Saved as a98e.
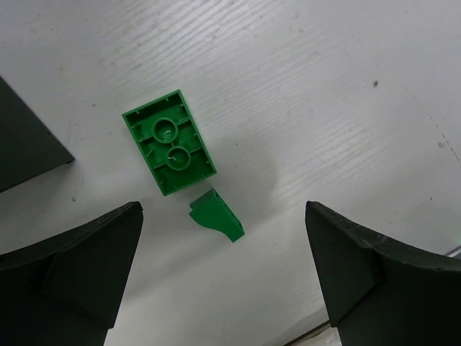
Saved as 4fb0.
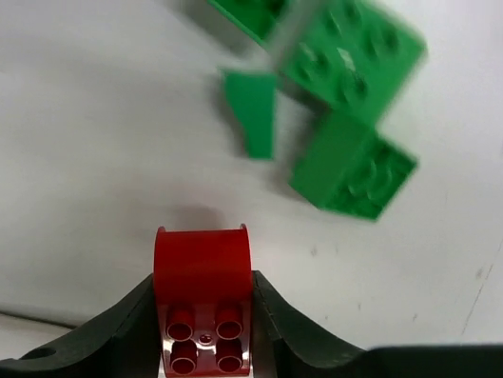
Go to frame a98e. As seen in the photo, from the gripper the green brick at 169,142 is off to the left.
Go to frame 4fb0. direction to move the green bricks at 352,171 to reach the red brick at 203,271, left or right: left
